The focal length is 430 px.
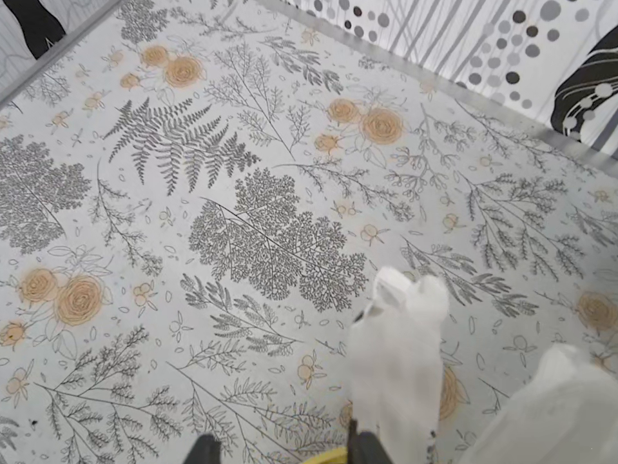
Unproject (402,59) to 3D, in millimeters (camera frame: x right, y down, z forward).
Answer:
(100, -175, 467)

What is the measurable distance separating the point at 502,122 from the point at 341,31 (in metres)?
0.198

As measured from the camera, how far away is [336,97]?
428 mm

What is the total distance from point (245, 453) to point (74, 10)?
1.737 feet

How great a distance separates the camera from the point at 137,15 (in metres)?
0.481

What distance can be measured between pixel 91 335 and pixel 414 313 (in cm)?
30.0

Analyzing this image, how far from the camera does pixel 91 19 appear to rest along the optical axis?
19.85 inches

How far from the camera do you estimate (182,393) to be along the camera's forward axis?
319 mm

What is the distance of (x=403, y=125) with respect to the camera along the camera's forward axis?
41.3cm

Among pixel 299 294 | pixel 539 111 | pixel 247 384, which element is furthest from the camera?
pixel 539 111

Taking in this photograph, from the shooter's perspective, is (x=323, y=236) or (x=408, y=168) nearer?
(x=323, y=236)

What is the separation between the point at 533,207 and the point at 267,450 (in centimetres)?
28.0

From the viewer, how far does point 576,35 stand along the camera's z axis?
0.359 meters

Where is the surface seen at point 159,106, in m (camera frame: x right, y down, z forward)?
(-0.152, -0.119, 0.426)

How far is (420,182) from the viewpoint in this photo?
15.28 inches

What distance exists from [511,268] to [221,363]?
0.777 ft

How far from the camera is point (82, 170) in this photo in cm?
39.7

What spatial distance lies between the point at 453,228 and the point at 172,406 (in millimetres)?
257

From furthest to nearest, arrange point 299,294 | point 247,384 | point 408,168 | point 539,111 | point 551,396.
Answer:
1. point 539,111
2. point 408,168
3. point 299,294
4. point 247,384
5. point 551,396

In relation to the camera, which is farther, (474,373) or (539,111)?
(539,111)

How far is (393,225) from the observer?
0.372m

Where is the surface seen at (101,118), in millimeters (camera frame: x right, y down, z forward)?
(-210, -107, 421)
